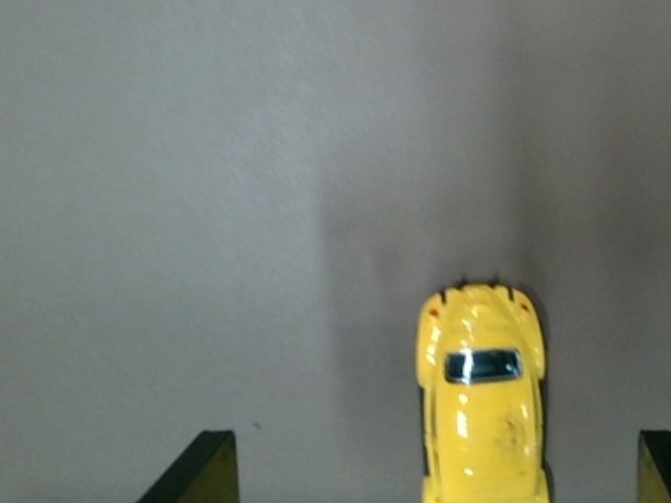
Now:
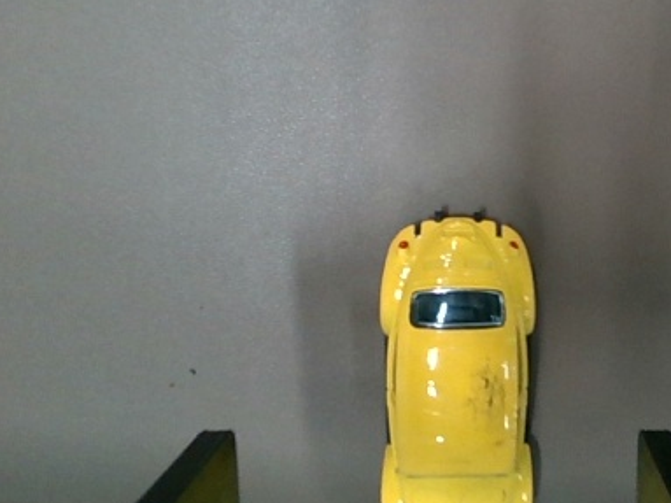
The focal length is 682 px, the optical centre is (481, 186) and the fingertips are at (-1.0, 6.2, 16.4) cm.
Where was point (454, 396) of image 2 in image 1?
[483, 437]
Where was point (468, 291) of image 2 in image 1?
[490, 350]
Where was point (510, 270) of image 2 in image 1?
[523, 329]
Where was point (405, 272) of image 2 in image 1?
[435, 335]
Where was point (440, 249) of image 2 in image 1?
[463, 315]
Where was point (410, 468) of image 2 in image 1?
[449, 498]
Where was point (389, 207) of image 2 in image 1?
[417, 276]
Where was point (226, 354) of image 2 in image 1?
[285, 410]
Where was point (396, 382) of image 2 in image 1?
[433, 427]
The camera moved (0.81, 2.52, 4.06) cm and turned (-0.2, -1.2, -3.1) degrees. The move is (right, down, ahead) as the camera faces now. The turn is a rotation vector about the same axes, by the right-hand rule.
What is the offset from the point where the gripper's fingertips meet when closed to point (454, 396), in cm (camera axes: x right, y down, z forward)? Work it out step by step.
Same point in image 1: (483, 437)
Lens distortion: small
With the camera's turn undone = (483, 437) rotated by (0.2, 1.2, 3.1) degrees = (484, 434)
Parallax in y = 434 − 396 = 38 px
Pixels from centre = 434 − 186 = 248 px
Depth = (focal length × move down − pixels from centre × move ahead) ÷ parallax = (682 × 2.52 − 248 × 4.06) ÷ 38 = (1718.64 − 1006.88) ÷ 38 = 711.76 ÷ 38 = 18.7 cm
Right of the camera = (x − centre x) × depth ÷ focal length = (454 − 481) × 18.7 ÷ 682 = -0.7 cm
Down from the camera = (y − centre y) × depth ÷ focal length = (396 − 186) × 18.7 ÷ 682 = 5.8 cm
From the fingertips = (right, down, depth) − fingertips = (-0.7, 5.8, 18.7) − (-1.0, 6.2, 16.4) = (0.3, -0.4, 2.3) cm
Between the fingers? no
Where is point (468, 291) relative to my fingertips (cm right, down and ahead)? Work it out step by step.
Same point in image 1: (490, 350)
Lens distortion: small
With the camera's turn undone = (490, 350) rotated by (0.2, 1.2, 3.1) degrees = (495, 348)
Parallax in y = 348 − 291 = 57 px
Pixels from centre = 348 − 186 = 162 px
Depth = (focal length × move down − pixels from centre × move ahead) ÷ parallax = (682 × 2.52 − 162 × 4.06) ÷ 57 = (1718.64 − 657.72) ÷ 57 = 1060.92 ÷ 57 = 18.6 cm
Right of the camera = (x − centre x) × depth ÷ focal length = (468 − 481) × 18.6 ÷ 682 = -0.4 cm
Down from the camera = (y − centre y) × depth ÷ focal length = (291 − 186) × 18.6 ÷ 682 = 2.9 cm
From the fingertips = (right, down, depth) − fingertips = (-0.4, 2.9, 18.6) − (-1.0, 6.2, 16.4) = (0.6, -3.3, 2.2) cm
Between the fingers? no
